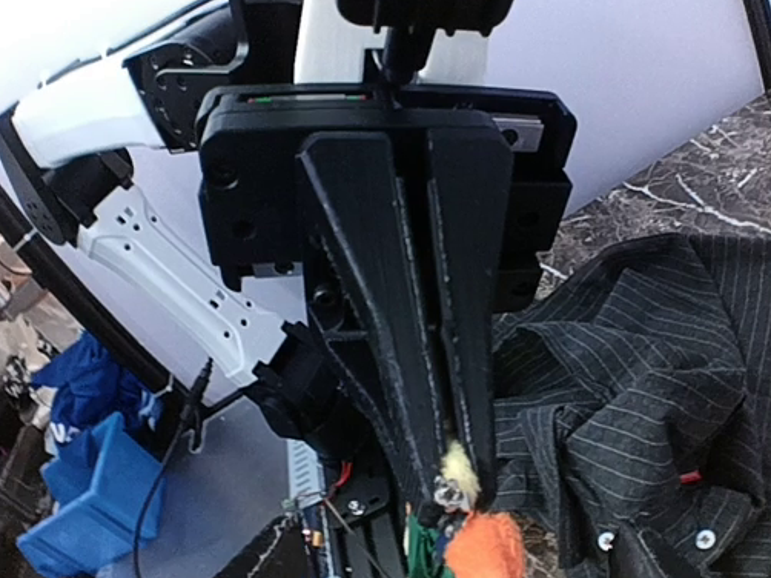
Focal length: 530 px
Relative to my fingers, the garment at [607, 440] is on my right.
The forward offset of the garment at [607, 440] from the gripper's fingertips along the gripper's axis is 146 mm.
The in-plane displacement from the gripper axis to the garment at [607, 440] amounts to 80 mm to the right and 110 mm down.
